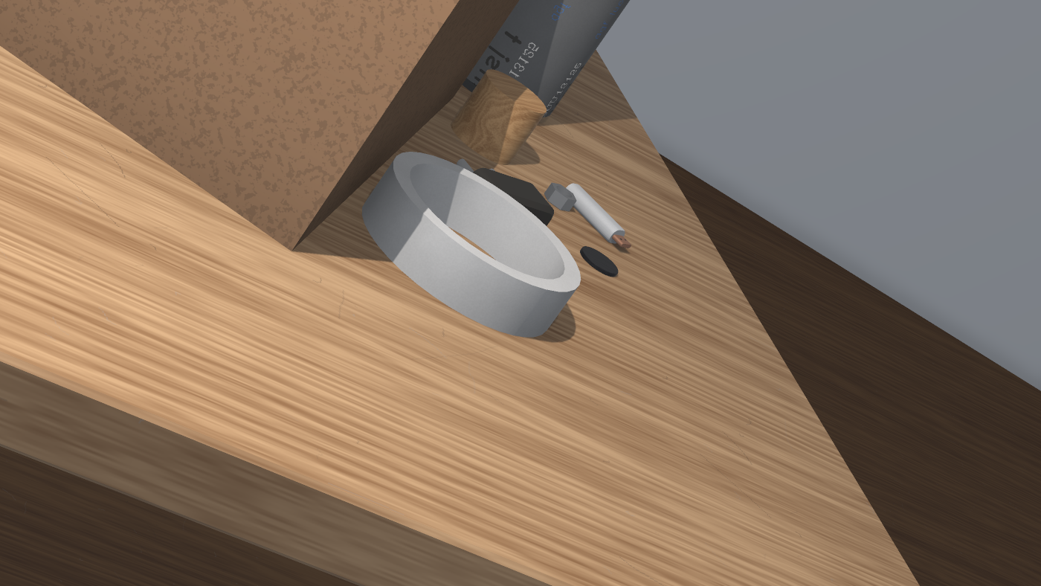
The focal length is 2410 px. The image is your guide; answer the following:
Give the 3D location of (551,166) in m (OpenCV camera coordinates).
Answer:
(0.015, -0.063, 1.193)

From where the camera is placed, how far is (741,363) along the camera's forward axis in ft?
3.654

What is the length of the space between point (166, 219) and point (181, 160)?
48 mm

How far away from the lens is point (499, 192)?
1.030 metres

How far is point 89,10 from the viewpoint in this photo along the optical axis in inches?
35.27

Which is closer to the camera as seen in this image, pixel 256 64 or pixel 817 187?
pixel 256 64

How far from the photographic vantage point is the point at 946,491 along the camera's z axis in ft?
11.597

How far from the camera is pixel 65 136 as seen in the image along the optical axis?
872 millimetres

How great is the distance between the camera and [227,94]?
0.895m

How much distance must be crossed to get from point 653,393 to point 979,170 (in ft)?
10.673

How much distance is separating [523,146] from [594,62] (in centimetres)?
23.4

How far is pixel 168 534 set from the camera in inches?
83.66

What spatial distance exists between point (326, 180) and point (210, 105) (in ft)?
0.168

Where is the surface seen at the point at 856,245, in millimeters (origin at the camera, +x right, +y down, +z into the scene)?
(589, -84, 4220)

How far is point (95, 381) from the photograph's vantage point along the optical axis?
0.732m

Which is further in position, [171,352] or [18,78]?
[18,78]

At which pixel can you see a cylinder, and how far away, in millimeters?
[498,117], 1134 millimeters

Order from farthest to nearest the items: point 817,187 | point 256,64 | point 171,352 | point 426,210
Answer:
point 817,187 → point 426,210 → point 256,64 → point 171,352
